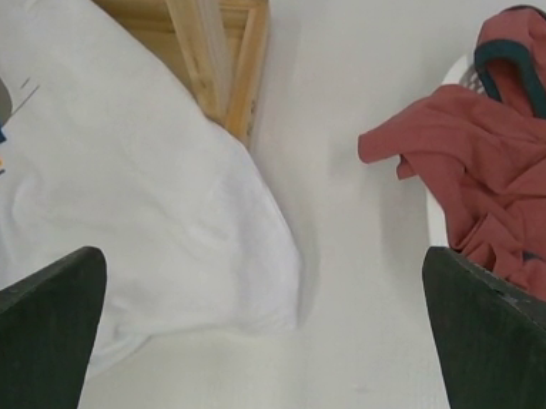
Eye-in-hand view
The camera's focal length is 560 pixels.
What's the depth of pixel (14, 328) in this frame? 9.7cm
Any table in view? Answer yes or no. Yes
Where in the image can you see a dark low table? I can't spot any dark low table.
